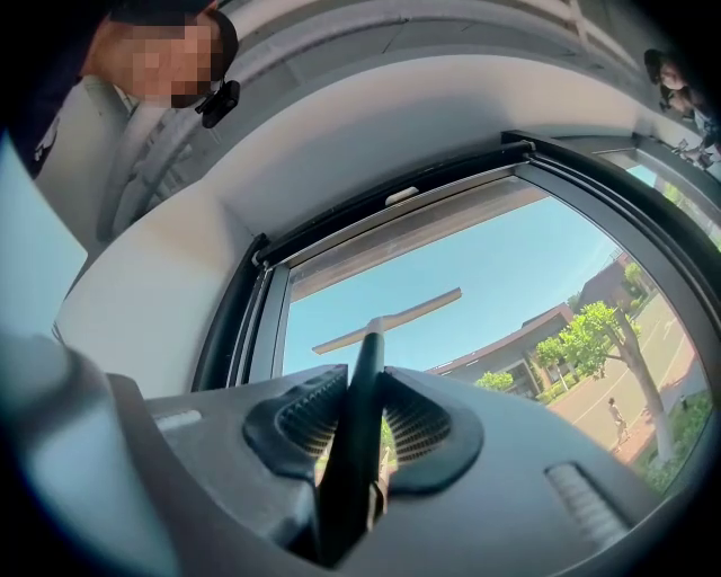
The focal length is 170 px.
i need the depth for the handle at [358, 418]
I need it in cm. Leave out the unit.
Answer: 8.3
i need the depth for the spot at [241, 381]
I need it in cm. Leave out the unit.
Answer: 22.5
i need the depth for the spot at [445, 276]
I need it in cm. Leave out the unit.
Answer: 31.5
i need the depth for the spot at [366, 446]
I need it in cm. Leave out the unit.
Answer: 6.8
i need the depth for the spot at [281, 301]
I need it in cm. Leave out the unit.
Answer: 40.5
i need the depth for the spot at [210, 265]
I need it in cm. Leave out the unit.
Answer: 31.4
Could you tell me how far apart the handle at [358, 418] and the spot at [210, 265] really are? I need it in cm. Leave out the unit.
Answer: 43.9
